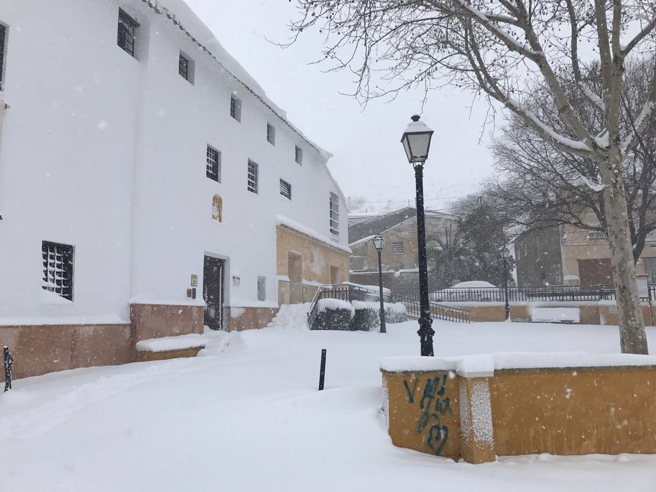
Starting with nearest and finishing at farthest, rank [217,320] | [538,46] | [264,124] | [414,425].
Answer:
1. [414,425]
2. [538,46]
3. [217,320]
4. [264,124]

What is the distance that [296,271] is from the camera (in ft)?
61.1

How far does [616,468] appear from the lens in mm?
4430

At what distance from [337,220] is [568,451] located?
790 inches

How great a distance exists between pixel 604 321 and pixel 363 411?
1918 cm

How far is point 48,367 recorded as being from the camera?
8.33 metres

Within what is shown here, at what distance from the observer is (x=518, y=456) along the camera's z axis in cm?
466

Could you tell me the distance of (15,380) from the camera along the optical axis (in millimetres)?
7668

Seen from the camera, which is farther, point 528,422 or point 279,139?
point 279,139

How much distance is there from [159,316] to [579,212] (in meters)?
15.9

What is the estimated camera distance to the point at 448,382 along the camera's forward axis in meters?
4.73

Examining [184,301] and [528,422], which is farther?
[184,301]

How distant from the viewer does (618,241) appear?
7.07m

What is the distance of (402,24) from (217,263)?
884 centimetres

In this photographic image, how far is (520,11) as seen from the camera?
755 centimetres

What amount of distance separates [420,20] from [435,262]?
2928cm

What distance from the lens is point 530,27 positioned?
7492 mm

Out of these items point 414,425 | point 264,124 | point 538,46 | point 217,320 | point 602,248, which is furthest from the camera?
point 602,248

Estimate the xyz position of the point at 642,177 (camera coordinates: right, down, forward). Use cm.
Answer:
(1047, -228, 1522)

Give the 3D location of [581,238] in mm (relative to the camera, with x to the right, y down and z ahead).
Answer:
(14876, -433, 26859)

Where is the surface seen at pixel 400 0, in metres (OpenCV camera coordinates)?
(1.24, -4.18, 7.77)

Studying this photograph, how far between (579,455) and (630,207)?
45.1 ft
